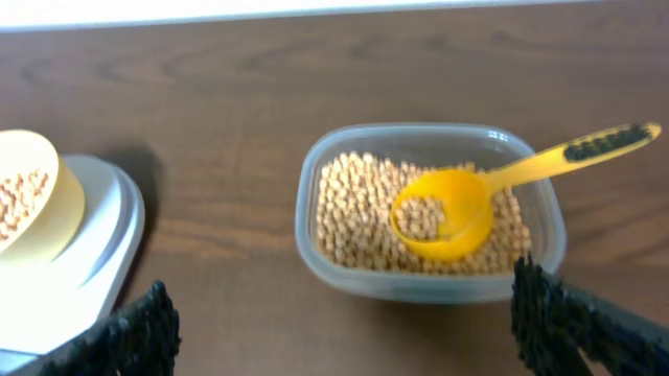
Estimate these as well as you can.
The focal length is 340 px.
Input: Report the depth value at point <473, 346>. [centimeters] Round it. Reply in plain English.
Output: The distance from the camera to point <473, 346> is 23cm.
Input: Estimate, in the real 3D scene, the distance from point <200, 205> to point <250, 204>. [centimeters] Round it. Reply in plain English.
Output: distance from point <200, 205> to point <250, 204> is roughly 5cm
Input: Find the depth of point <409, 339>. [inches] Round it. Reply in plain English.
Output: The distance between the lens and point <409, 339> is 9in.
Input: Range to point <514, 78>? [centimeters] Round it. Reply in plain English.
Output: From the viewpoint of this photo, point <514, 78> is 37cm away.
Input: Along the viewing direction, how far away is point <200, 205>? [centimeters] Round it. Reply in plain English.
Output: The distance between the lens and point <200, 205> is 31cm.
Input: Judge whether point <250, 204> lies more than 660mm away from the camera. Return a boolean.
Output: false
